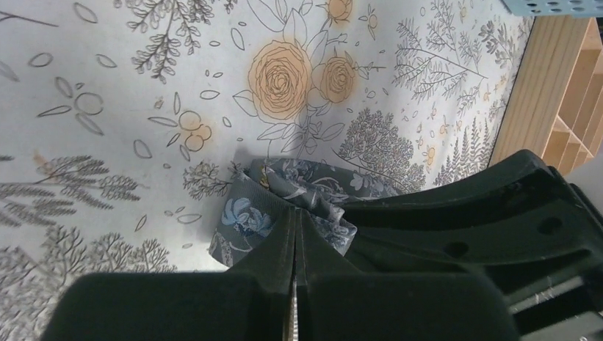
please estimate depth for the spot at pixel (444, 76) 10.4 in
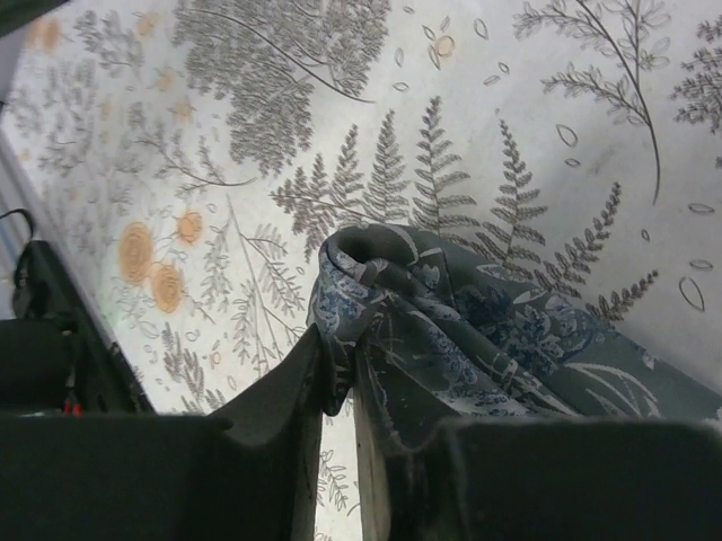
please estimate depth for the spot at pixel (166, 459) 1.3 in
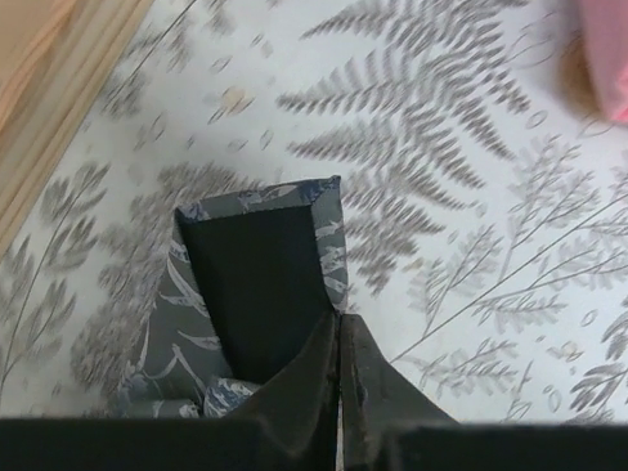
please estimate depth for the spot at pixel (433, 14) 9.3 in
